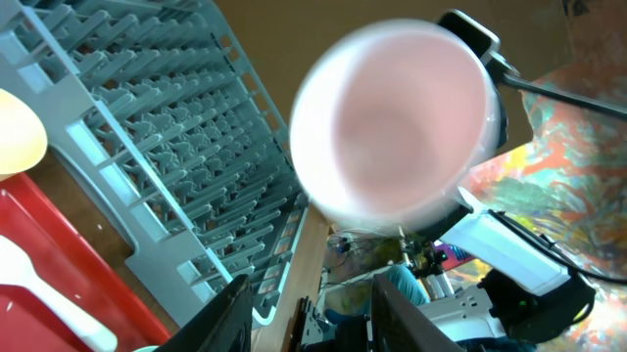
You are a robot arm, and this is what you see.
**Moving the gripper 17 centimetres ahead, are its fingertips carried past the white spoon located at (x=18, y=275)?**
Yes

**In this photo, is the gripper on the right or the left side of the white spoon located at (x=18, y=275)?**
right

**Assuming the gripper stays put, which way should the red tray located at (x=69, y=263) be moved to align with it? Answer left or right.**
right

